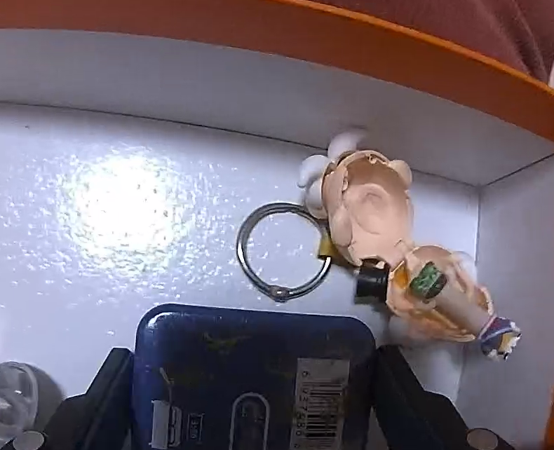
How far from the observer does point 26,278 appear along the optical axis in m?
0.118

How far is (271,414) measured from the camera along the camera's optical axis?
0.100 metres

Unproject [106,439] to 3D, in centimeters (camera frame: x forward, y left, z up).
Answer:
(8.2, 3.7, -4.6)

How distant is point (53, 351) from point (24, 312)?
0.051 ft

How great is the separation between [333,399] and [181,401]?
1.49 inches

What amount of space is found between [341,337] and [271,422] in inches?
1.08

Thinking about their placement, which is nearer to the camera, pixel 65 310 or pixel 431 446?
pixel 431 446

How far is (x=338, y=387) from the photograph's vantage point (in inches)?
4.07

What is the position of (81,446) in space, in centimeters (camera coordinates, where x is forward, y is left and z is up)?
(6.9, 3.7, -4.2)

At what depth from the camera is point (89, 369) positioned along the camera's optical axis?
116 millimetres

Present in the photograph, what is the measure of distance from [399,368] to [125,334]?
0.256 feet

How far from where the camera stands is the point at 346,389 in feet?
0.340

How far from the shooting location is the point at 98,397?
8.5 cm

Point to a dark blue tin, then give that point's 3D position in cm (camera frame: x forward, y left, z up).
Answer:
(253, 420), at (9.9, 0.5, -4.8)

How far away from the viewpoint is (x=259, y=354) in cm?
10.2

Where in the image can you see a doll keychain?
(393, 244)

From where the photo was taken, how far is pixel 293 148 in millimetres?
138
